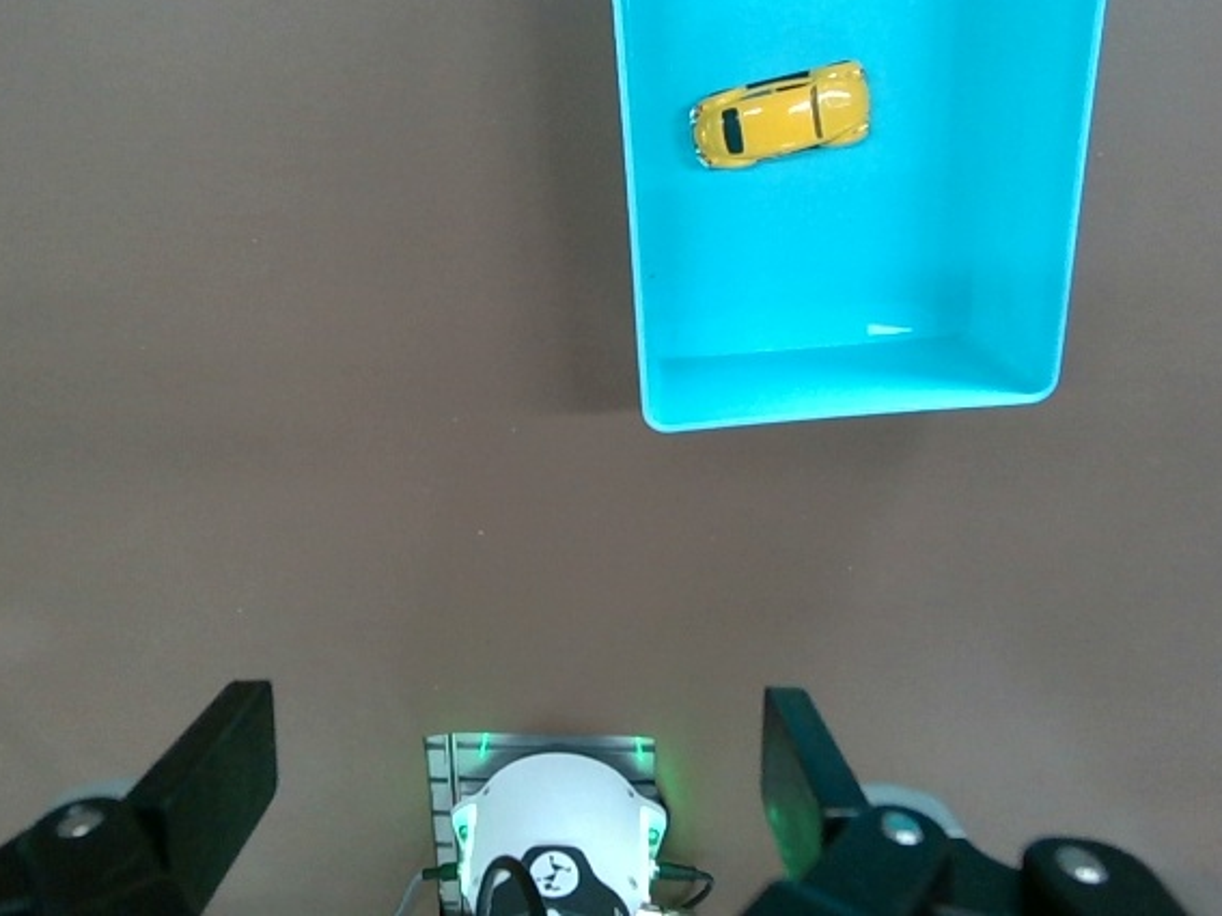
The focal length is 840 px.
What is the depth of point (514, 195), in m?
0.545
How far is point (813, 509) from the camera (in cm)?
62.5
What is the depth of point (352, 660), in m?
0.685
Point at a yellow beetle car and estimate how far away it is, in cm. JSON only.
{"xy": [751, 123], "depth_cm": 49.1}
